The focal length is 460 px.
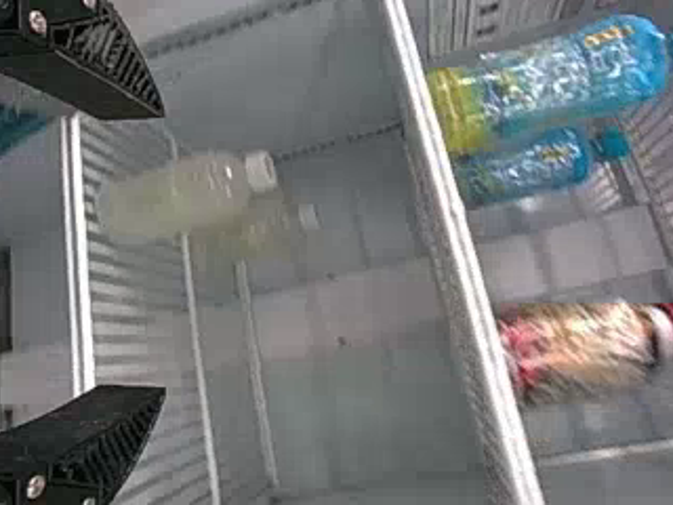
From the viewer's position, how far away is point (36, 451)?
11.2cm

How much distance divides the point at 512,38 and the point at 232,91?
0.315 m

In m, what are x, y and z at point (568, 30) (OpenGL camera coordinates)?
(0.258, 0.247, -0.506)

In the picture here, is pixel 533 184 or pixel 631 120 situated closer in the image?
pixel 533 184

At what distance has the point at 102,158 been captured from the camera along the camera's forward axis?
414mm

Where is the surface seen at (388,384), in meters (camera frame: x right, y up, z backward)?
(0.070, -0.178, -0.621)

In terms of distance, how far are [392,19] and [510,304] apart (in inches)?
15.76

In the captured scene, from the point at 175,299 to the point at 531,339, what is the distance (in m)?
0.357

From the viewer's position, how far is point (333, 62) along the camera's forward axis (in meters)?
0.487

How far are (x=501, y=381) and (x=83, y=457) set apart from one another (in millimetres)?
216

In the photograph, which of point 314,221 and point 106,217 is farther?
point 314,221

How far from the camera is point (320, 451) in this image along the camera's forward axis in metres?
0.622

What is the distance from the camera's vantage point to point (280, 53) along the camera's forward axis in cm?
45.9

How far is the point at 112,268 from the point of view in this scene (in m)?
0.392

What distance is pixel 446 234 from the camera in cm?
28.6

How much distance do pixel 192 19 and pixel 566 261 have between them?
51.0 cm

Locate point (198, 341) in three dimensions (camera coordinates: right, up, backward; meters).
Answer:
(-0.150, -0.098, -0.497)

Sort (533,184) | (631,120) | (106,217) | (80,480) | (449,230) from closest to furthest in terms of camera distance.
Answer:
(80,480) → (449,230) → (106,217) → (533,184) → (631,120)

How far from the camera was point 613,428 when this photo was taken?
553 mm

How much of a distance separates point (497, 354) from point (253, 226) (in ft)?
1.073

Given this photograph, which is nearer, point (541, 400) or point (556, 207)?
point (541, 400)

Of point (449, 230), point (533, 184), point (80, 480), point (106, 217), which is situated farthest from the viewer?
point (533, 184)

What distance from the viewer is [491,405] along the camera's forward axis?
0.263 m
